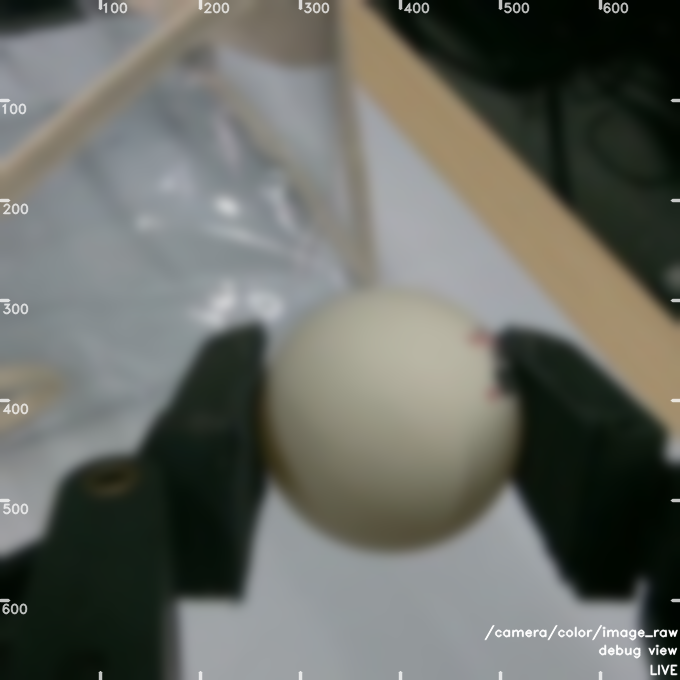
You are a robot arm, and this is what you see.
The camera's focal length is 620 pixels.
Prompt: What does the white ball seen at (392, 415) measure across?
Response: approximately 3.6 cm

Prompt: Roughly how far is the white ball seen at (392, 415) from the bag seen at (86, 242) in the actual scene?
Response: approximately 31.4 cm

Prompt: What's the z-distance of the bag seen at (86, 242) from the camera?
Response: approximately 35.0 cm

